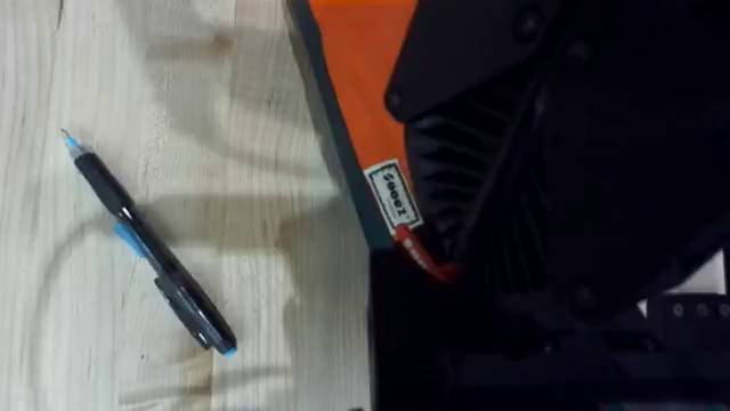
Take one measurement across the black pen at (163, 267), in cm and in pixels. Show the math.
Real size ≈ 15.0 cm
Opposite edges: (61, 131), (229, 354)
Size in the image = √((229 − 61)² + (354 − 131)²) = 279 px
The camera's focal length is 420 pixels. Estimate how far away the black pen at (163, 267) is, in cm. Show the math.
Depth = focal length × real size / size in the image = 420 × 15.0 / 279 = 22.6 cm
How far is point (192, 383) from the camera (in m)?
0.224
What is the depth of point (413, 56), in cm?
14.4
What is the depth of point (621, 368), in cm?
8.1
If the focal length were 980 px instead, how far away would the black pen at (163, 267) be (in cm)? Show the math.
Depth = focal length × real size / size in the image = 980 × 15.0 / 279 = 52.7 cm
